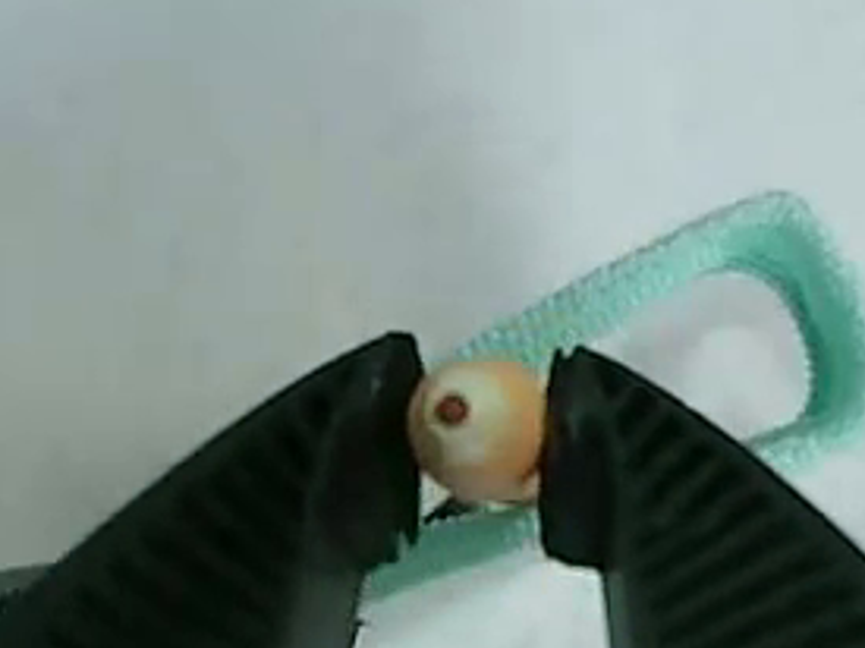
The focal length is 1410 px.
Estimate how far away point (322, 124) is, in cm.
35.9
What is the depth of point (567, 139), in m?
0.36
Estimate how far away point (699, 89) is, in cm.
36.0
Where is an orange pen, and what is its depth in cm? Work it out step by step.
Location: (476, 432)
Edge pixels: (476, 363), (476, 508)
Apparent size = 508 − 363 = 145 px
Real size ≈ 1.4 cm
Depth = focal length × real size ÷ apparent size = 1410 × 1.4 ÷ 145 = 13.6 cm
